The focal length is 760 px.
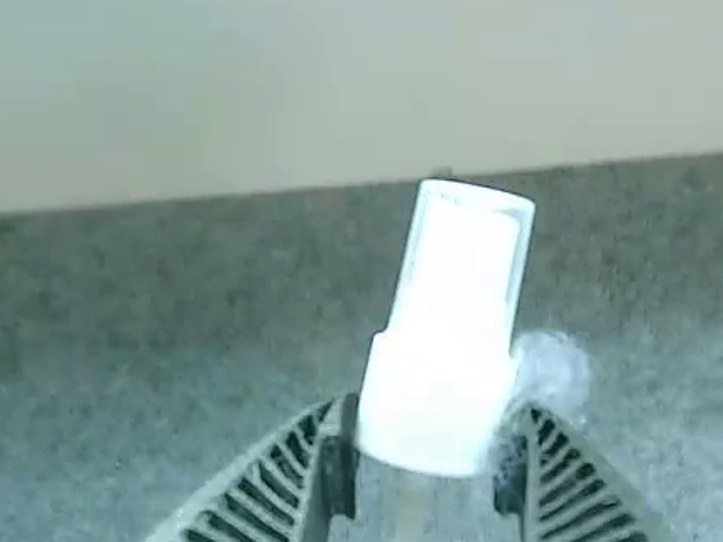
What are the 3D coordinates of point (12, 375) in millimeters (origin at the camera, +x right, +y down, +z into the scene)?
(-186, 56, 434)

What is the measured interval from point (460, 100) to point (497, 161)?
5.1 centimetres

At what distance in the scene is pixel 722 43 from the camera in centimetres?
35.4

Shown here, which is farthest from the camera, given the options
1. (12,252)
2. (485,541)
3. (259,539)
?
(12,252)

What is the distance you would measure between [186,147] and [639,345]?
10.38 inches

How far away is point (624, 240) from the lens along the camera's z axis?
0.411 meters

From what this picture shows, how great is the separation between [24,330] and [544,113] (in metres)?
0.311

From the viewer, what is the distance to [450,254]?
111 mm

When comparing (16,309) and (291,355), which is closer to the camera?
(291,355)

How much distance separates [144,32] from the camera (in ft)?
1.198

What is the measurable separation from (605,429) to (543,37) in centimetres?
19.1

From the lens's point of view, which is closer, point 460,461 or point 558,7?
point 460,461

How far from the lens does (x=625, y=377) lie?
0.369m

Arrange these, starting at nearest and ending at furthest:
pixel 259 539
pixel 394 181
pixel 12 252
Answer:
pixel 259 539 → pixel 394 181 → pixel 12 252

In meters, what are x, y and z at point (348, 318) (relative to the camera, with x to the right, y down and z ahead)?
(-0.007, 0.026, 0.416)

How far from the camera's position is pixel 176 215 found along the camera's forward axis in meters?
0.475

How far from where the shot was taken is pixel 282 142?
1.383 feet

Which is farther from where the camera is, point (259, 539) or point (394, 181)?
point (394, 181)

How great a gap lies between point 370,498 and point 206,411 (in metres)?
0.099

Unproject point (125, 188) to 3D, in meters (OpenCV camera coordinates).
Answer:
(-0.134, -0.048, 0.457)

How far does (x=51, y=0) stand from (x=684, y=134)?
1.050ft

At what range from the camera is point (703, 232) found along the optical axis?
404 millimetres

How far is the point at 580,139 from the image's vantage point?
41.0cm
